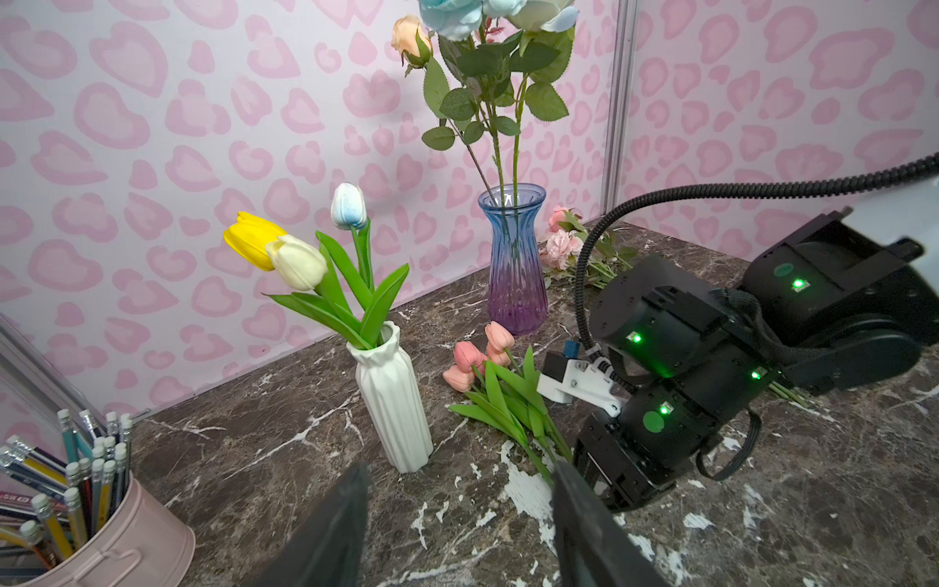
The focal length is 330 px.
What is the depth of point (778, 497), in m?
0.329
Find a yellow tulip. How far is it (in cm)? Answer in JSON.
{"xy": [249, 235], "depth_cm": 24.2}
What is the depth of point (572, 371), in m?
0.337
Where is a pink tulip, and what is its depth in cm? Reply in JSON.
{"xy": [461, 380], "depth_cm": 48.1}
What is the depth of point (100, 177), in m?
0.445
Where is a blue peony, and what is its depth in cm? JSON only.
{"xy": [461, 21], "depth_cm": 20.8}
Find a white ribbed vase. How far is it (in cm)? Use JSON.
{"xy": [386, 380], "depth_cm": 32.5}
